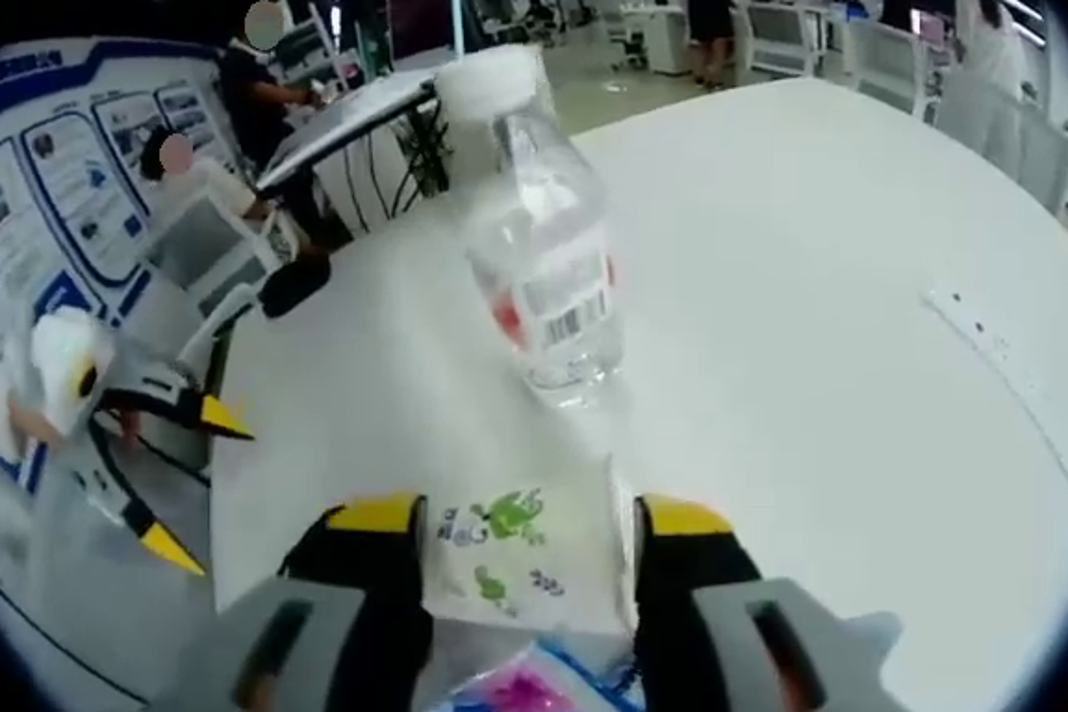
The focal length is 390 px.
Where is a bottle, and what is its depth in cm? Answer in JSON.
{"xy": [531, 206], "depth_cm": 12.2}
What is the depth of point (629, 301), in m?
0.256
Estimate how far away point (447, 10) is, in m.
0.298
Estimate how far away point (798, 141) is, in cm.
36.0
